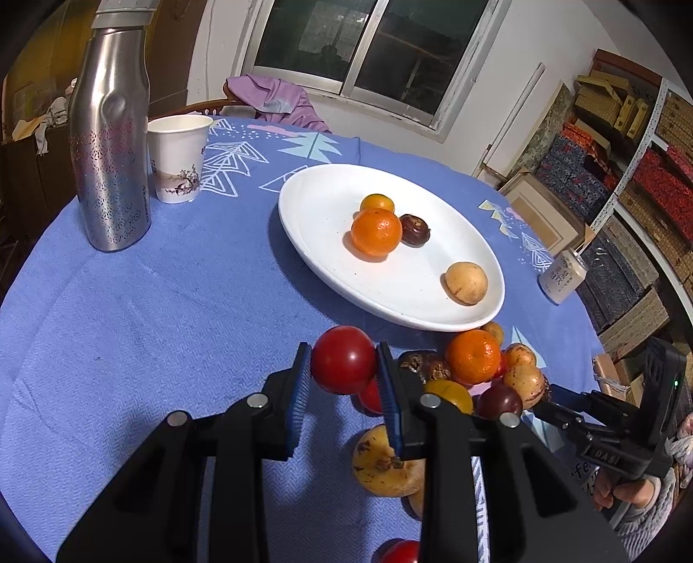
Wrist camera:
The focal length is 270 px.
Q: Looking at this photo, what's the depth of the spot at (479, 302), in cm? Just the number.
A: 24.3
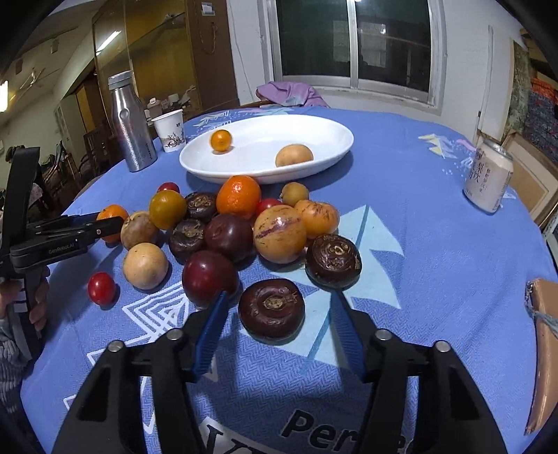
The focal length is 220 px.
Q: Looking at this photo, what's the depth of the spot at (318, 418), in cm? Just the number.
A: 8.7
